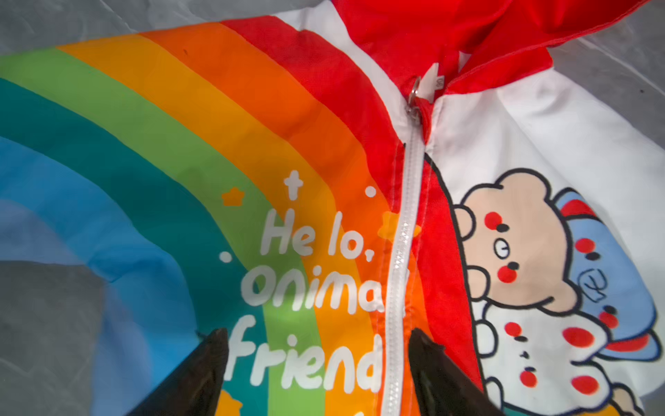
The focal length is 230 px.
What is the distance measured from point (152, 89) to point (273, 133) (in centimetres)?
8.5

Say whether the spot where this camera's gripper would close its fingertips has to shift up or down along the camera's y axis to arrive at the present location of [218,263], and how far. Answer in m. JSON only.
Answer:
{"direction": "up", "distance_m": 0.019}

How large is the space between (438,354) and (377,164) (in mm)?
123

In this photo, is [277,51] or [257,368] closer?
[257,368]

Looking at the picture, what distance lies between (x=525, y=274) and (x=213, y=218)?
0.220 metres

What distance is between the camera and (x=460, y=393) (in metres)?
0.063

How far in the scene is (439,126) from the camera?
18.2cm

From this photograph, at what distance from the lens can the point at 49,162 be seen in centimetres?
13.6

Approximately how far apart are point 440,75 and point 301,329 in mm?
205

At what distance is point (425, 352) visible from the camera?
8.1cm

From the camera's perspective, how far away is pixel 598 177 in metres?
0.168

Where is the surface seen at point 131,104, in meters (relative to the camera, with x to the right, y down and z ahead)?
(-0.128, -0.065, 0.155)

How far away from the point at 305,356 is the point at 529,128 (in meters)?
0.225

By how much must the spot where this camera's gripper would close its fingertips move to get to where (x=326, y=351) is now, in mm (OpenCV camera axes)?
(2, 35, 54)

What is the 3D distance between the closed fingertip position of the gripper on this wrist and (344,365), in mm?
73

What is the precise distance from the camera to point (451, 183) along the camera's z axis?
0.576ft

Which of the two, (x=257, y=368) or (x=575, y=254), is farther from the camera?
(x=575, y=254)

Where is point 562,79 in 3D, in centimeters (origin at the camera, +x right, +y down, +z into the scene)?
(19.3, -9.7, 18.7)

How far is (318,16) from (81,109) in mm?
176

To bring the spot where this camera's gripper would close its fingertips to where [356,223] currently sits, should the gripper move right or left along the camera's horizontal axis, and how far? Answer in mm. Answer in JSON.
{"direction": "right", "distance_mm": 23}

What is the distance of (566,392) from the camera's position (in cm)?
16.0

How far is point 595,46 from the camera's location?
214 mm

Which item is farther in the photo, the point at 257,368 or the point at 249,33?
the point at 249,33

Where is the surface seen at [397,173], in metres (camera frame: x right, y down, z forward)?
(0.056, -0.025, 0.174)

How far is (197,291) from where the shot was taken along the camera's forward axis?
139 millimetres
